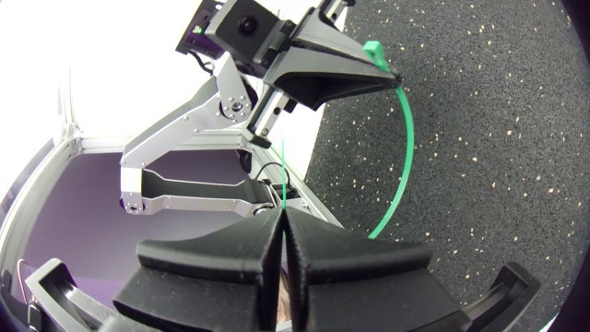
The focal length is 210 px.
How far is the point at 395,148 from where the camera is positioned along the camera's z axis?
0.288 m

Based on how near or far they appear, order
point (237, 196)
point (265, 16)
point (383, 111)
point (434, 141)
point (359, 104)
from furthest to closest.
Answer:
point (237, 196) > point (359, 104) > point (383, 111) > point (434, 141) > point (265, 16)

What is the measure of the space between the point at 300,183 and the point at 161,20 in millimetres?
661

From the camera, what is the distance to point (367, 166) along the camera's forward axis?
0.340 m

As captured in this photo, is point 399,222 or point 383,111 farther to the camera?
point 383,111

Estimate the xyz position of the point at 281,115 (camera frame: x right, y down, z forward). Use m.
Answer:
(-0.015, -0.123, 0.641)

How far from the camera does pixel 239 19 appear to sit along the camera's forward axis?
13.3 centimetres

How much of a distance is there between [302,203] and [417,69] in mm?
363

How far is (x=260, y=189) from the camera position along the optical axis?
0.453m

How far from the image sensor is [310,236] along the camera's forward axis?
0.062 m

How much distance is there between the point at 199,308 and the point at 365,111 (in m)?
0.360

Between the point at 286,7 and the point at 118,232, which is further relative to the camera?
the point at 118,232

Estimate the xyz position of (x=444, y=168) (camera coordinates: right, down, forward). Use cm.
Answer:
(20.5, 1.7, 21.4)

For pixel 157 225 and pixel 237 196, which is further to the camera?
pixel 157 225

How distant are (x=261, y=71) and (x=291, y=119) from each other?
414 millimetres

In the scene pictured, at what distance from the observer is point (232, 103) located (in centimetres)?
24.2

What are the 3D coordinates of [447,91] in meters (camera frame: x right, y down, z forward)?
(0.208, -0.082, 0.202)

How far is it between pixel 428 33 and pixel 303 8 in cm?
40.1

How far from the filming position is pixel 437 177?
0.224 m

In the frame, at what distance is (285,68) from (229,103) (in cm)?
12.8

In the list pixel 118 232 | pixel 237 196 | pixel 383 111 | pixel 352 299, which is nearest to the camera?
pixel 352 299

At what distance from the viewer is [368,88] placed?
0.383 ft

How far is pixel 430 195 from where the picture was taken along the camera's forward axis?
0.234m
